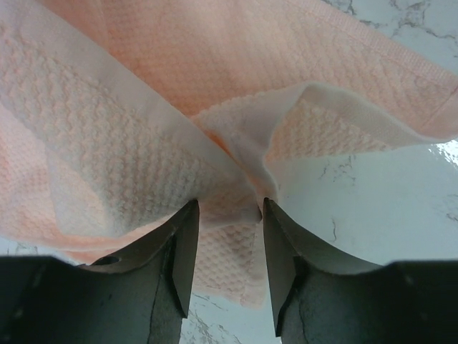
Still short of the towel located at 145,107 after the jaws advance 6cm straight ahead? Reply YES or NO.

NO

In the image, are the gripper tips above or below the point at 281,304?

In the image, the gripper tips are above the point at 281,304.

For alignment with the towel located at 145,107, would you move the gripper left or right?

I'm going with left.

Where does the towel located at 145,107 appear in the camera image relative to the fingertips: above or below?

In the camera image, the towel located at 145,107 is above the fingertips.

